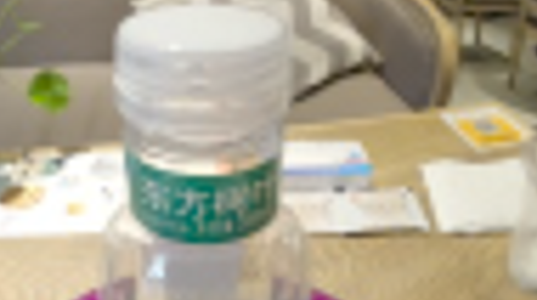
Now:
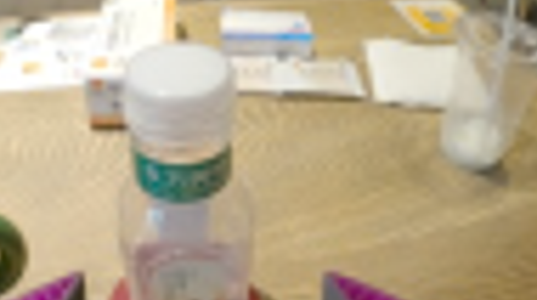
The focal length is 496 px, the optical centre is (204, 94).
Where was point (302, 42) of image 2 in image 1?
[359, 174]
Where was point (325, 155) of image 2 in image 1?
[395, 298]
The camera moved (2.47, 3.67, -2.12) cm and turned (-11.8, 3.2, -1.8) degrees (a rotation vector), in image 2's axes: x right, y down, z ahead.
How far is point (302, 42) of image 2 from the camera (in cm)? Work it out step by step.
Same point in image 1: (359, 174)
Lens distortion: too large to triangulate
Depth by eye: about 49.4 cm
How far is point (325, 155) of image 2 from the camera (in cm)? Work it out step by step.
Same point in image 1: (395, 298)
Lens distortion: too large to triangulate
Depth by eye: about 38.0 cm
